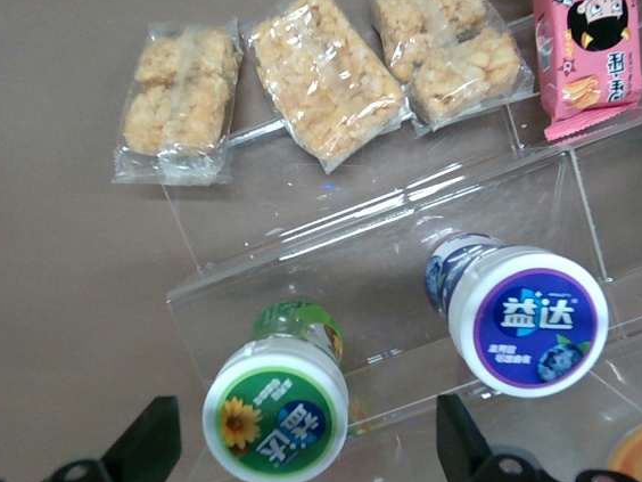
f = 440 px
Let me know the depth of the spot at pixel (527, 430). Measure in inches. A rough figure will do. 10 inches
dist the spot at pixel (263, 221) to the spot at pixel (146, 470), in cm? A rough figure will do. 22 centimetres
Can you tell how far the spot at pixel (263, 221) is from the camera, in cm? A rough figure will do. 32 centimetres
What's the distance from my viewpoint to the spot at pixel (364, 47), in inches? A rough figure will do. 11 inches
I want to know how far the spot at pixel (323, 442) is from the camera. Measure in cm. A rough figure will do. 16 centimetres
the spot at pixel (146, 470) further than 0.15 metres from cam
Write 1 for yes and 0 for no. 0
